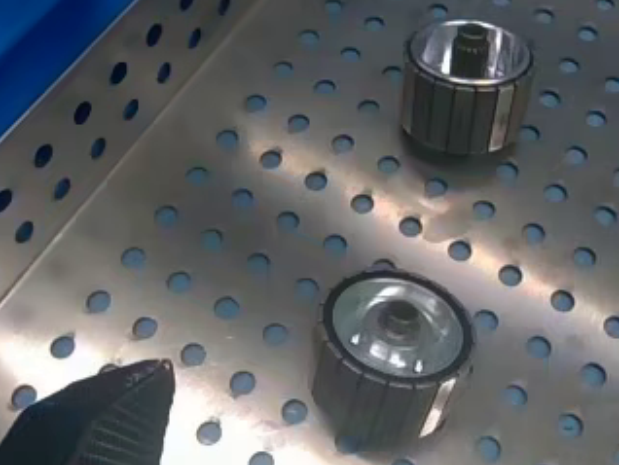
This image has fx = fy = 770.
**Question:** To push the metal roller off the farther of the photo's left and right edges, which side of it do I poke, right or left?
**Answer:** right

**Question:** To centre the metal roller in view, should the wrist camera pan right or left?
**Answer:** right

